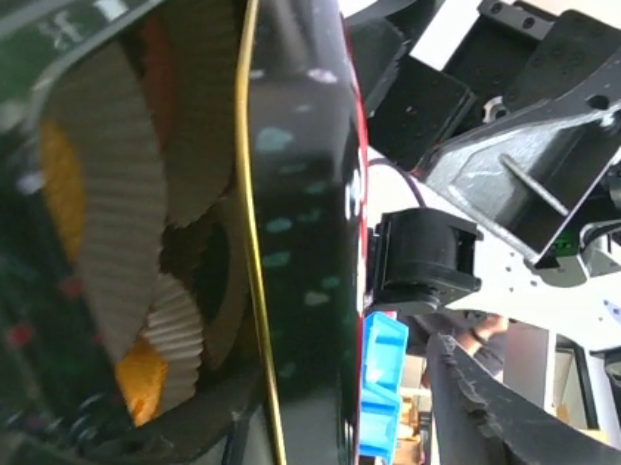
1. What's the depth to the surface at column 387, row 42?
Approx. 273 mm
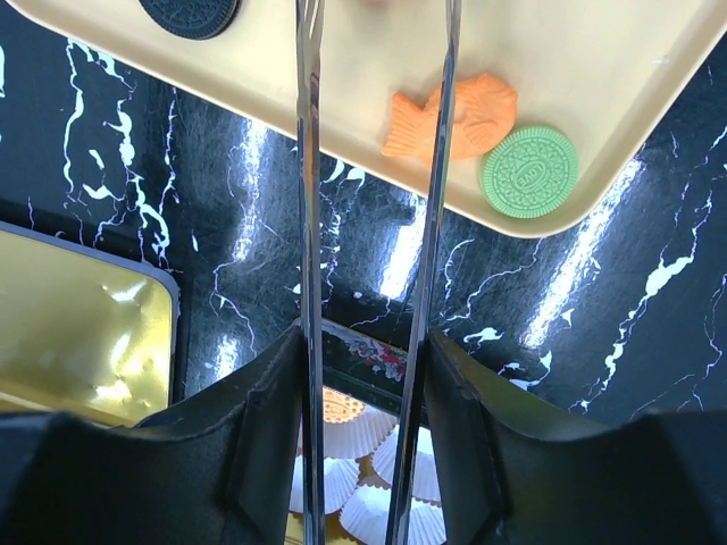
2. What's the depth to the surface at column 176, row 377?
Approx. 323 mm
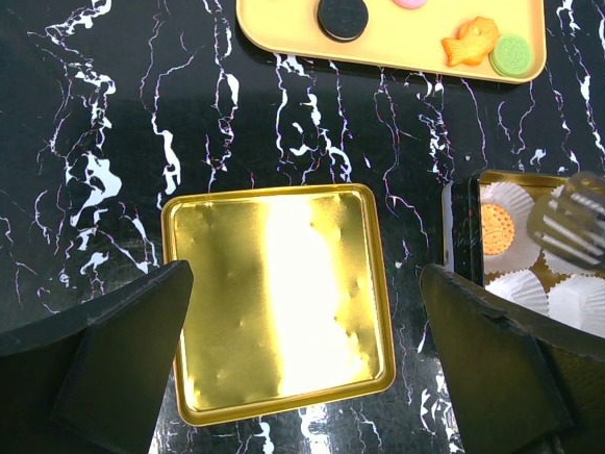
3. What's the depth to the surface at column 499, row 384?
Approx. 90 mm
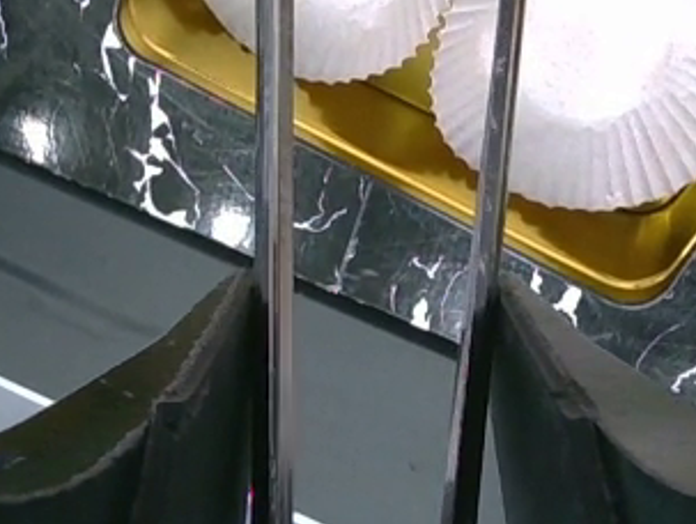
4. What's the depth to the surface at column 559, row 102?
Approx. 244 mm
